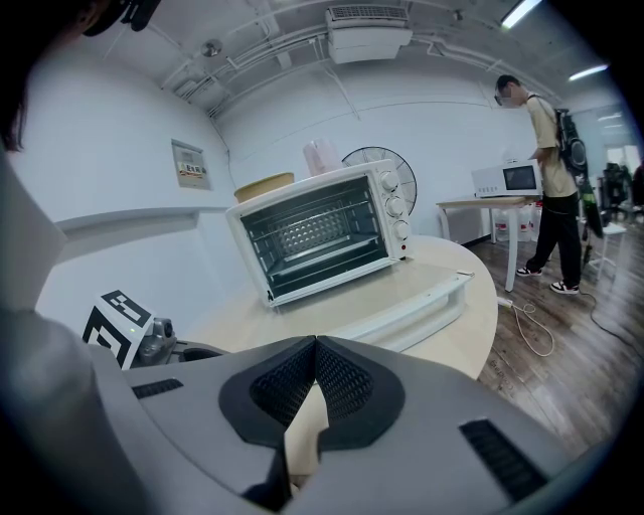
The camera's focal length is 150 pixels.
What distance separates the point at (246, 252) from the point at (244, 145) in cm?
211.8 centimeters or so.

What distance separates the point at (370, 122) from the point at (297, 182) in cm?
196.9 centimeters or so.

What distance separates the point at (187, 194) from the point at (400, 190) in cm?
154.0 centimeters or so.

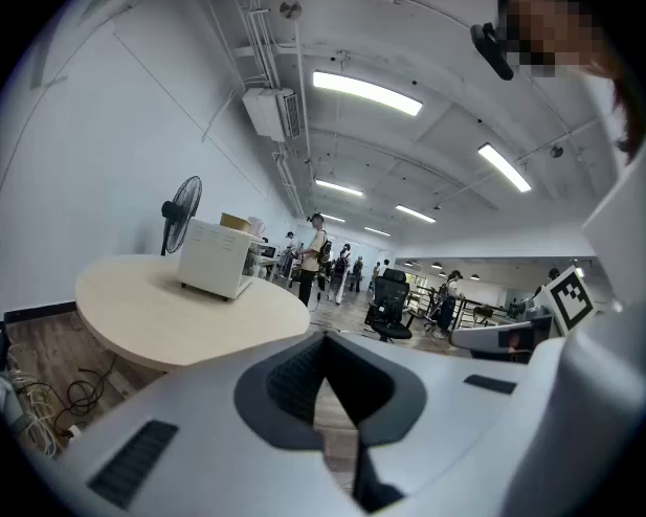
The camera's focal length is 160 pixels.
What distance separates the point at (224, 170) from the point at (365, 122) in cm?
238.8 centimeters or so.

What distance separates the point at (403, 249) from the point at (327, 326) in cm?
390.9 centimeters or so.

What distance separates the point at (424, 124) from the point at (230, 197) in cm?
336.4 centimeters or so.

